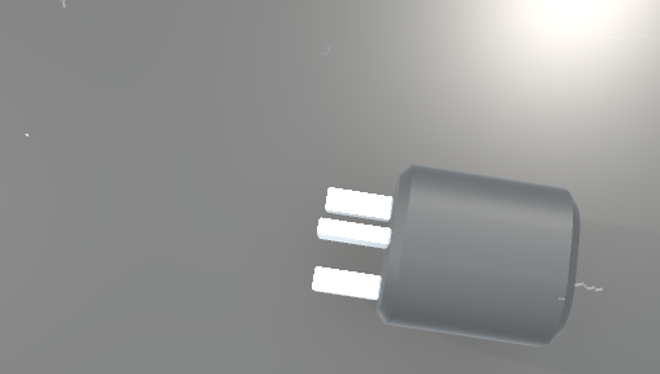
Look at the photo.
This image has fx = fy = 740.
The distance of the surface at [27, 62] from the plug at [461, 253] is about 14.0 centimetres.
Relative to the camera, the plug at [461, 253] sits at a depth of 17.1 centimetres.
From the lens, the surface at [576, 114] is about 21.9 centimetres away.
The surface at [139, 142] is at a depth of 21.9 centimetres.
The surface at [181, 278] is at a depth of 21.0 centimetres.
